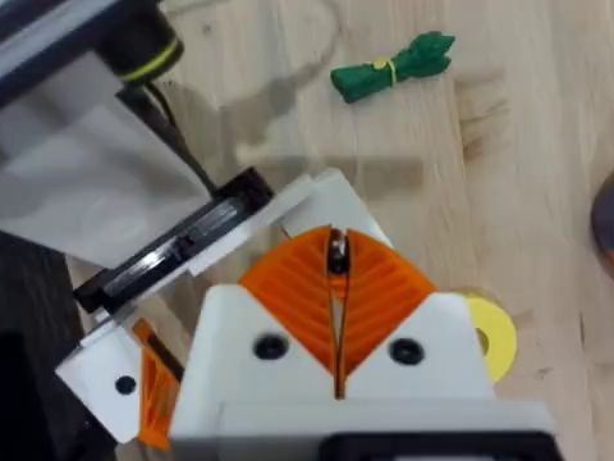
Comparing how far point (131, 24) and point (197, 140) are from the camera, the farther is point (197, 140).
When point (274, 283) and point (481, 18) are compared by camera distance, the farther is point (481, 18).
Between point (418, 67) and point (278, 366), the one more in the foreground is point (278, 366).
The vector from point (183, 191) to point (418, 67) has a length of 10.1 inches.
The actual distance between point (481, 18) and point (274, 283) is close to 13.6 inches.
